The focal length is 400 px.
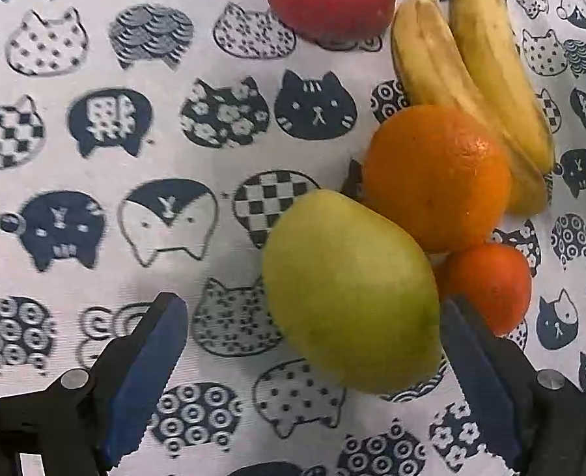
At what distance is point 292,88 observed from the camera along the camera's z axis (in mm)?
181

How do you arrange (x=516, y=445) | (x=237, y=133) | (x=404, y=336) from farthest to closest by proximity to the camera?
(x=237, y=133) > (x=404, y=336) > (x=516, y=445)

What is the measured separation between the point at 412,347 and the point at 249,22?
16.4 cm

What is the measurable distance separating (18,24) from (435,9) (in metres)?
0.216

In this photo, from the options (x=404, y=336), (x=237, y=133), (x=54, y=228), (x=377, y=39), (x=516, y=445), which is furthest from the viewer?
(x=377, y=39)

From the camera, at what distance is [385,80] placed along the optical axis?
19.6 centimetres

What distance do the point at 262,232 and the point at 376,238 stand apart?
0.061 metres

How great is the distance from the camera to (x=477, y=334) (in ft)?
0.301

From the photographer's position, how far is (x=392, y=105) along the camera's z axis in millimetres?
196

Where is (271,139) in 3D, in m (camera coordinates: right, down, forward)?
(-0.010, -0.045, 0.180)

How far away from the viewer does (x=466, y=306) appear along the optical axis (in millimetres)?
103

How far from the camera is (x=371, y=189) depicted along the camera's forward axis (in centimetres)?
15.9

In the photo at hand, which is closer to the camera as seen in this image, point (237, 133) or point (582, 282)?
point (237, 133)

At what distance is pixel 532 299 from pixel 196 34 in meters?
0.227

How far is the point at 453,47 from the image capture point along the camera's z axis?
172mm

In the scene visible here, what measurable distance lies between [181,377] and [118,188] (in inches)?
3.32

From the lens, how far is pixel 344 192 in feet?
0.615

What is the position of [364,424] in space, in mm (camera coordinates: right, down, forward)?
(32, 88, 172)

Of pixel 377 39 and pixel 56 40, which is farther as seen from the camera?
pixel 377 39

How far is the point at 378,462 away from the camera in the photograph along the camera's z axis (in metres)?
0.166

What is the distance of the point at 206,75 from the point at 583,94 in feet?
0.867

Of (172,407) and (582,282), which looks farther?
(582,282)

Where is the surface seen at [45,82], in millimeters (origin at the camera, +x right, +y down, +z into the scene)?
(-114, -66, 146)
